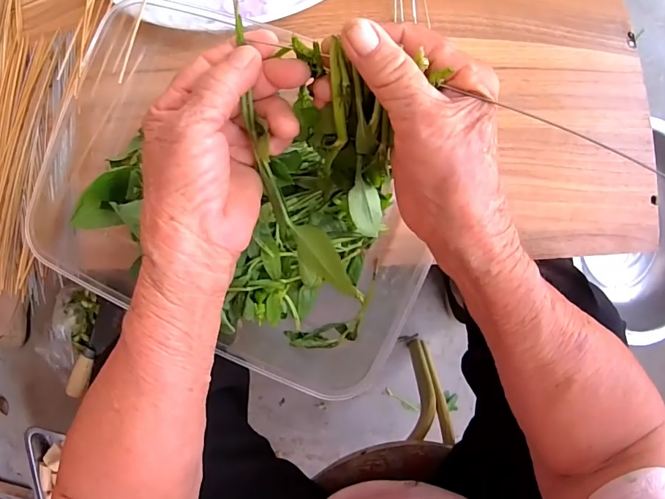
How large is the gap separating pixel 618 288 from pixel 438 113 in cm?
73.9

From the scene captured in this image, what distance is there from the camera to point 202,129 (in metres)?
0.203

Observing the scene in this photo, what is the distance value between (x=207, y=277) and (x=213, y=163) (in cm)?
6.0

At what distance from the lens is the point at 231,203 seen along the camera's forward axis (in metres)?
0.232

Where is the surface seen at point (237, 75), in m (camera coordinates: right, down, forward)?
(-0.045, -0.087, 0.209)

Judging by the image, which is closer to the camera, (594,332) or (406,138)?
(406,138)

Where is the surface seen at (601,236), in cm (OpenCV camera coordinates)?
(29.6, -1.1, 42.6)

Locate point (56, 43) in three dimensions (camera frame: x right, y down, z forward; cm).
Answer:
(-30.3, -23.5, 39.8)

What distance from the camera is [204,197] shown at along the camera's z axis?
21.2 centimetres

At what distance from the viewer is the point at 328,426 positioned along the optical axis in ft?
2.476

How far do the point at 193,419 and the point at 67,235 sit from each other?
0.955 feet

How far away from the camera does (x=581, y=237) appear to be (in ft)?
1.400

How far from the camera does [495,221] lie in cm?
20.2

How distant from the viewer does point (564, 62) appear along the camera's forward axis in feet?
1.354

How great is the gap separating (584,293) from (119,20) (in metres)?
0.481

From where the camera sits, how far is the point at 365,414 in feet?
2.463

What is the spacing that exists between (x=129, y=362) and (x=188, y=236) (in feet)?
0.257

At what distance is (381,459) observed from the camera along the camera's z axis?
0.461 metres

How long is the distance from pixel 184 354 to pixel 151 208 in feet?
0.270
